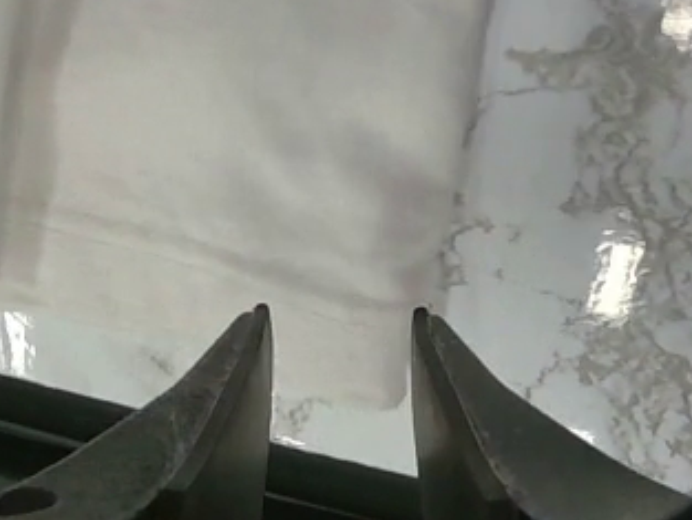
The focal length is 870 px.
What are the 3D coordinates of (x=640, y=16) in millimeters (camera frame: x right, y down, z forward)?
(56, -46, 160)

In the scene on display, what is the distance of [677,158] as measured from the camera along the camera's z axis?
0.560 ft

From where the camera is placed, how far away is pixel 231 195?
0.659 ft

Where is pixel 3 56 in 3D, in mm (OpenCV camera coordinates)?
(-71, -42, 177)

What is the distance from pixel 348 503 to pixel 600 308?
93mm

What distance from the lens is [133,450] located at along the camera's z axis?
0.294 ft

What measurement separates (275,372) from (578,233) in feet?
0.273

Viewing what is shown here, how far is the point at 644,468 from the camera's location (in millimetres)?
206

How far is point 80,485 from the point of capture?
79 millimetres

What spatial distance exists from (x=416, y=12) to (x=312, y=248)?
6.0 centimetres

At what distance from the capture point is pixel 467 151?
0.595 feet

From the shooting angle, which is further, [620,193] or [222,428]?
[620,193]

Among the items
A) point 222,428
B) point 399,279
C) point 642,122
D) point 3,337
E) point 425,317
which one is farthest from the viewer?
point 3,337

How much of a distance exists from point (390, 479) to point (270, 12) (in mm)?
125

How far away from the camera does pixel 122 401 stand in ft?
0.792

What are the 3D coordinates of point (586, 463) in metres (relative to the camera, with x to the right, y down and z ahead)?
(0.023, 0.020, 0.084)

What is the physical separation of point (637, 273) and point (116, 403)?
144mm

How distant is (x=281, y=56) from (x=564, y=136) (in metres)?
0.061

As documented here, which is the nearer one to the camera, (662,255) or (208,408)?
(208,408)

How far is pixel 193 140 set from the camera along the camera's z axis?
197 millimetres

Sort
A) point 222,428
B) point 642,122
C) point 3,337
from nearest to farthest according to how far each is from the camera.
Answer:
point 222,428 < point 642,122 < point 3,337

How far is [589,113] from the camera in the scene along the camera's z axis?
17.1cm
